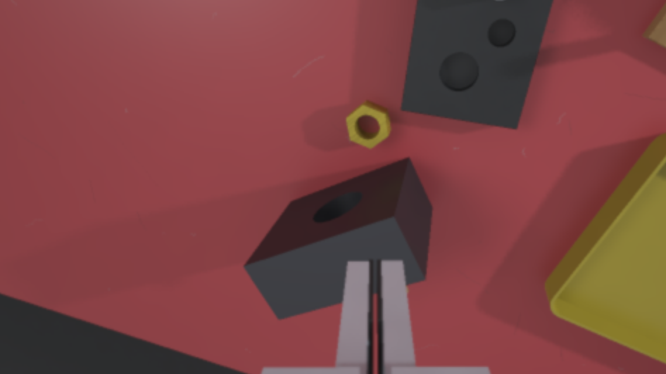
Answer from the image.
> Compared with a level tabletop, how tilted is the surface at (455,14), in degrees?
Approx. 0°
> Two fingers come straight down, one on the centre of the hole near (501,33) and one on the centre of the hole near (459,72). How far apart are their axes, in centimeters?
Approx. 3 centimeters
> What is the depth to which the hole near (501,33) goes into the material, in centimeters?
Approx. 1 centimeter
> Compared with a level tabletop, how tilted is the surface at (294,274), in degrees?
Approx. 0°
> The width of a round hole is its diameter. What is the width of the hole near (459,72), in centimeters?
Approx. 2 centimeters
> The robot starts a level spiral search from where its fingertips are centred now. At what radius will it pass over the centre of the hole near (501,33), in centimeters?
Approx. 6 centimeters
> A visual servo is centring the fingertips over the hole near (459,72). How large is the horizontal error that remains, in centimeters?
Approx. 3 centimeters
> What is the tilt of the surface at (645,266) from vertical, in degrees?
Approx. 90°
